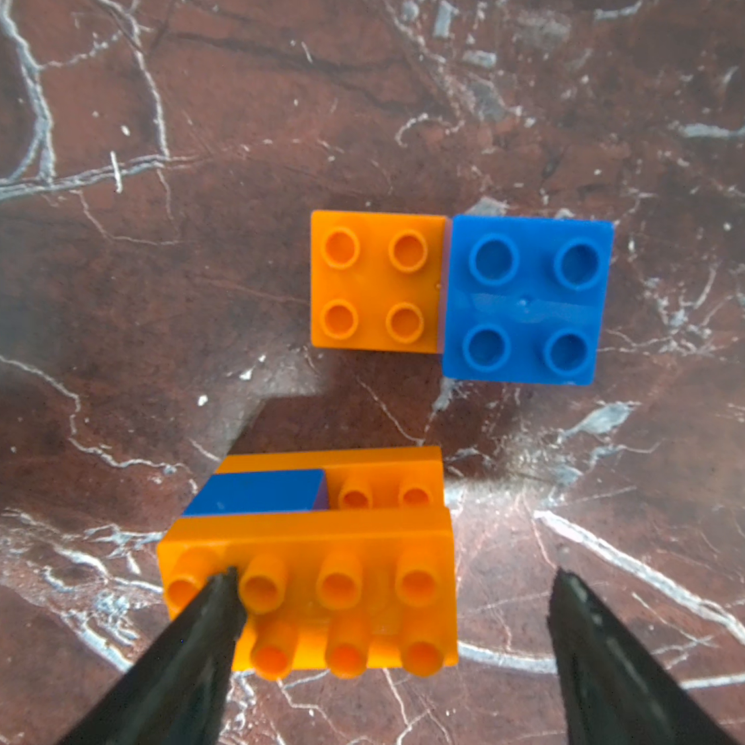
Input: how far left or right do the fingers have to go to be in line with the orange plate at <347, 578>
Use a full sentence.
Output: Centering the tool tip on the orange plate at <347, 578> calls for a sideways translation of 0.4 inches to the left.
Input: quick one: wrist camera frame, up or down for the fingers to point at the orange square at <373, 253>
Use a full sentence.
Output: Aiming the end effector at the orange square at <373, 253> requires, in the camera image, a move up.
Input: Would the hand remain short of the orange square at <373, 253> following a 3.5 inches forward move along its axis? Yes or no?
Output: no
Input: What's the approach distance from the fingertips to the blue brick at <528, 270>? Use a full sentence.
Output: The fingertips would come level with the blue brick at <528, 270> after a forward move of 0.9 inches.
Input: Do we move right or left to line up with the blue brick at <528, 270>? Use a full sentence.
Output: Relative to my fingers, the blue brick at <528, 270> is on my right.
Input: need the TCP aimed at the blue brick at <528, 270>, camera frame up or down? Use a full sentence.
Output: In the gripper's camera frame, the direction toward the blue brick at <528, 270> is up.
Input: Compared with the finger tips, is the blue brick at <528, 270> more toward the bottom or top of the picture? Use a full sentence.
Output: The blue brick at <528, 270> is nearer the top of the picture than the finger tips.
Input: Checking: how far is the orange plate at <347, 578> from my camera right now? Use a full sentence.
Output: From the lens, the orange plate at <347, 578> is about 3.7 inches away.
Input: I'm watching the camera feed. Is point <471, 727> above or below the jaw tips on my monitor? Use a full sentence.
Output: Point <471, 727> appears below the jaw tips in the photo.
